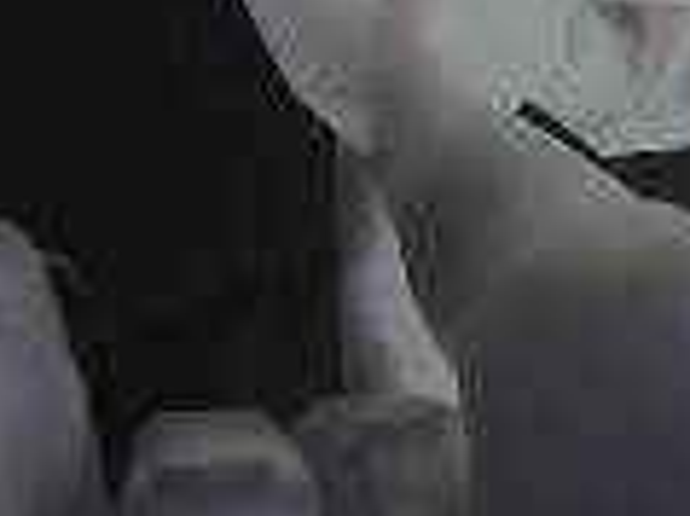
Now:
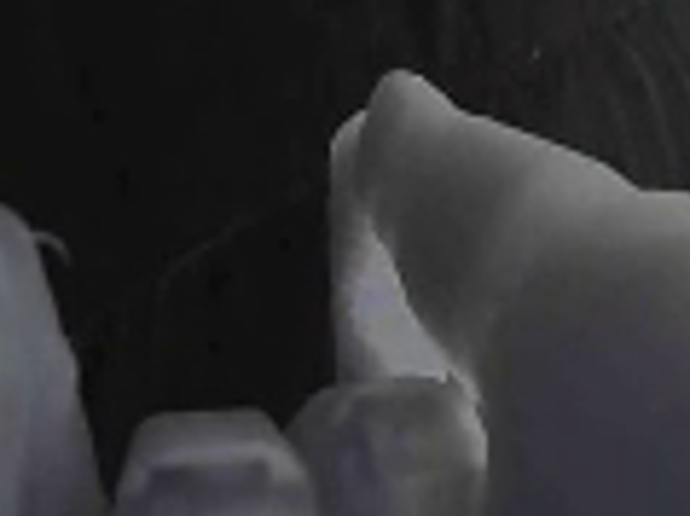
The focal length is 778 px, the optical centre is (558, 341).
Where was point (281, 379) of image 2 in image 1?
hidden
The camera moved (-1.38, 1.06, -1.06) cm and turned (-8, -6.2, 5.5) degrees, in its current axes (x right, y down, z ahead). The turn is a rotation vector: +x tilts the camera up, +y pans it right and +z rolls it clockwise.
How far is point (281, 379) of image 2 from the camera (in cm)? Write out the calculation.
In image 1: hidden, so can't triangulate
Depth by eye ≈ 63.2 cm
